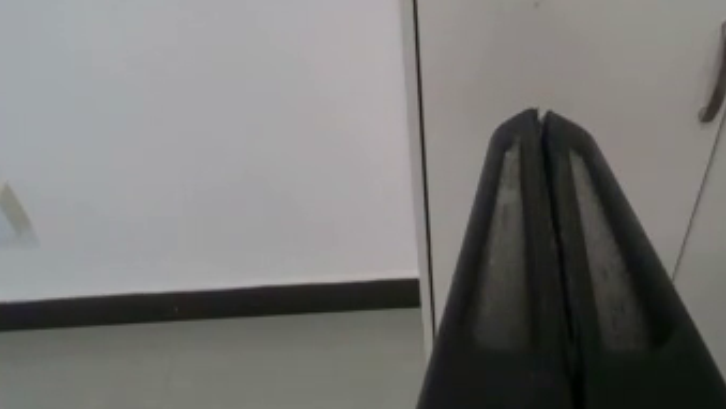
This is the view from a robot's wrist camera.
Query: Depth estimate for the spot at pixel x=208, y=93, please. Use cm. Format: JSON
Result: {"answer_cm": 83.5}
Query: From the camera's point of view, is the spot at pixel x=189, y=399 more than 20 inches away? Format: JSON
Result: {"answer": true}
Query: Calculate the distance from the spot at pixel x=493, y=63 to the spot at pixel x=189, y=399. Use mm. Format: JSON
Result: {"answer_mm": 768}
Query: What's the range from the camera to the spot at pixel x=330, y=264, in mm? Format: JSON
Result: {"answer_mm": 1050}
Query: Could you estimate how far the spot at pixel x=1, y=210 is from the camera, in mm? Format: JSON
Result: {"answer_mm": 951}
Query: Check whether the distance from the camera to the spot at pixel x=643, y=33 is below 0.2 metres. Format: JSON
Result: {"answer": false}
